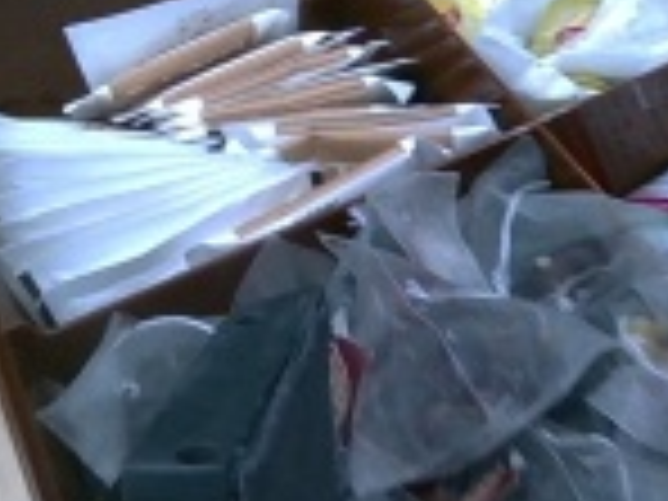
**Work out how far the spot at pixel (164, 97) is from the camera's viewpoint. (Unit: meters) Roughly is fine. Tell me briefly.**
The spot at pixel (164, 97) is at a depth of 0.28 m.

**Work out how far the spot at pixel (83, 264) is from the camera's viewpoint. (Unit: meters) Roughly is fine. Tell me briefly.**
The spot at pixel (83, 264) is at a depth of 0.22 m.

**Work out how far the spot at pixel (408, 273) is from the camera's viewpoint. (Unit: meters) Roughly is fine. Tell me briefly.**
The spot at pixel (408, 273) is at a depth of 0.19 m.

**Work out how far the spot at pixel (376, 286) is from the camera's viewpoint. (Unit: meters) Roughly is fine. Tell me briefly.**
The spot at pixel (376, 286) is at a depth of 0.19 m.

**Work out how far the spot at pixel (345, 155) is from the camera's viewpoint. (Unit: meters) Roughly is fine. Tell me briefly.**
The spot at pixel (345, 155) is at a depth of 0.23 m.

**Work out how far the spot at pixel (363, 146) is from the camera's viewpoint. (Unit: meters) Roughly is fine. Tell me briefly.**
The spot at pixel (363, 146) is at a depth of 0.23 m.

